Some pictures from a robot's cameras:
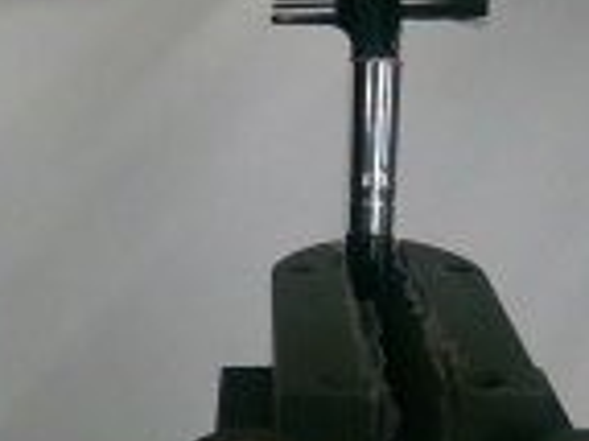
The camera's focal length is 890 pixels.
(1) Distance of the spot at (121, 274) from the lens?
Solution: Approx. 217 millimeters
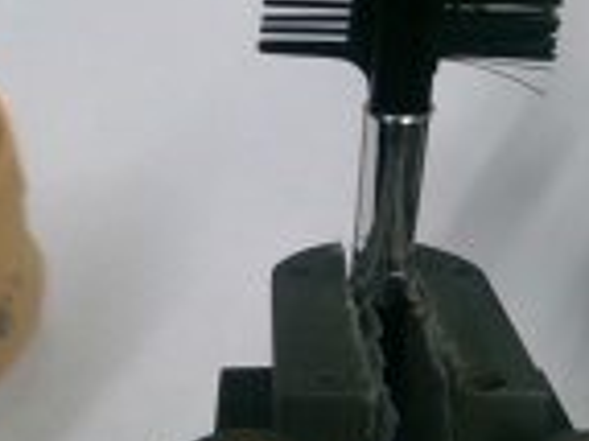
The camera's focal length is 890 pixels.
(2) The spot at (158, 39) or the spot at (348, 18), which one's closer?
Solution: The spot at (348, 18)
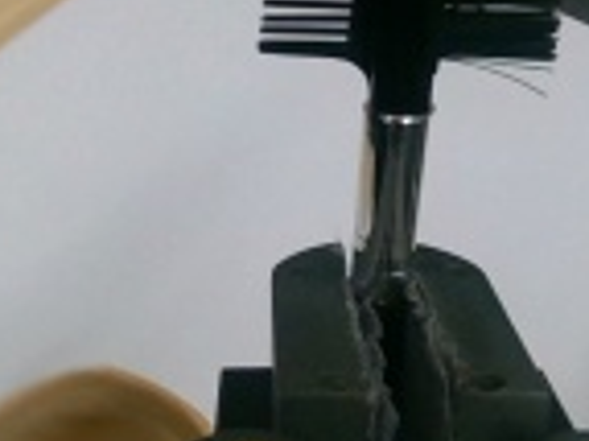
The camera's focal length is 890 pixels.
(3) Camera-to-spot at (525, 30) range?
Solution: Approx. 89 millimeters
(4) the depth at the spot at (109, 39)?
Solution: Approx. 418 millimeters
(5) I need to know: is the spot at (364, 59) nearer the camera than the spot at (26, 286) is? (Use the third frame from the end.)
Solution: Yes
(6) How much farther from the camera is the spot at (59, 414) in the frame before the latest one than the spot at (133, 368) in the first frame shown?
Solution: 52 millimeters
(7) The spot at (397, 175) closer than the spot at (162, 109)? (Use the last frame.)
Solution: Yes
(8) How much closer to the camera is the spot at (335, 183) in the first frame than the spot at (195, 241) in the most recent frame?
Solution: 115 millimeters
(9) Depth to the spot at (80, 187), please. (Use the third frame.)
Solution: Approx. 362 millimeters
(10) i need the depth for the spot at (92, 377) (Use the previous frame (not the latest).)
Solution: Approx. 268 millimeters
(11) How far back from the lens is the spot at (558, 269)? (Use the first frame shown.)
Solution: Approx. 232 millimeters
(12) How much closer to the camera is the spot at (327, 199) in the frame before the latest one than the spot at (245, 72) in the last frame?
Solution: 88 millimeters
